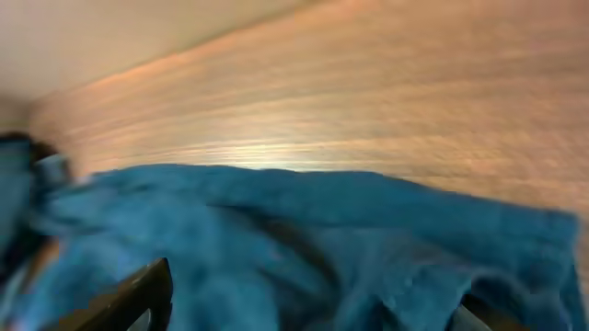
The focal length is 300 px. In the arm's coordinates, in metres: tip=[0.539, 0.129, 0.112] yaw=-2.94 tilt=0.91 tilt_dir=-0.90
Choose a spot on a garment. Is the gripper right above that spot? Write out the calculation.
Garment: at (348, 249)
Where the gripper would land: (380, 274)
Error right in the picture ≈ -0.021 m
Error up in the picture ≈ 0.016 m
Picture right, in the arm's axes = (cos(yaw), sin(yaw)) = (cos(-2.94), sin(-2.94)) = (-0.980, -0.200)
Picture up, in the arm's axes = (-sin(yaw), cos(yaw)) = (0.200, -0.980)
Move = error right × picture right + error up × picture up = -0.021 × (-0.980, -0.200) + 0.016 × (0.200, -0.980) = (0.024, -0.011) m
New position = tip + move = (0.539, 0.129) + (0.024, -0.011) = (0.563, 0.118) m
Length of the move = √(0.024² + (-0.011)²) = 0.026 m
Lined up (within 0.02 m)? 0.026 ≥ 0.02, so no
